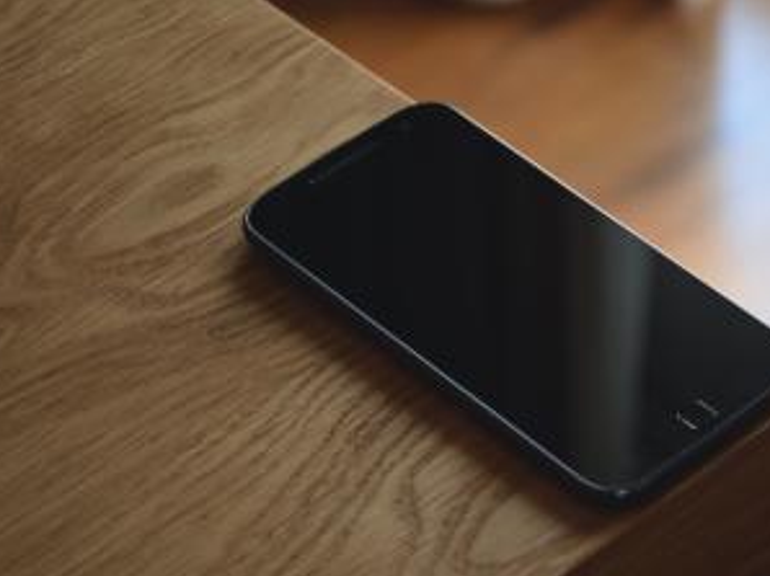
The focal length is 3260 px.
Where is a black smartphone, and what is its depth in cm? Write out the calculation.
Pixel: (523, 300)
Endpoints: (301, 171), (740, 430)
Size in pixels = sqrt((740 - 301)^2 + (430 - 171)^2) = 510 px
Actual size: about 13.2 cm
Distance from the camera = focal length * actual size / size in pixels = 3260 * 13.2 / 510 = 84.4 cm
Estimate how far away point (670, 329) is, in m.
0.832
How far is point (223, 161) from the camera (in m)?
0.892
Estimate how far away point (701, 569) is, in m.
0.813
